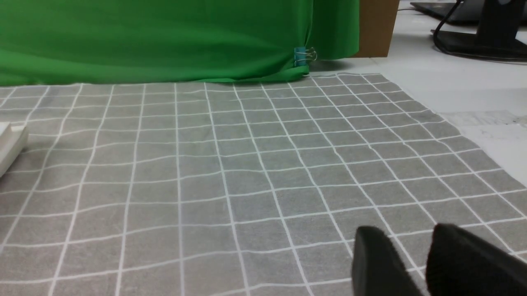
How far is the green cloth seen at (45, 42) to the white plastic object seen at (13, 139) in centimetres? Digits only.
24.3
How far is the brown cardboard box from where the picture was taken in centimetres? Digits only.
68.6
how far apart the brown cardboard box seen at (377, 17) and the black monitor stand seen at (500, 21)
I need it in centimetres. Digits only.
25.1
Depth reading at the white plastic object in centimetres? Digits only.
39.6
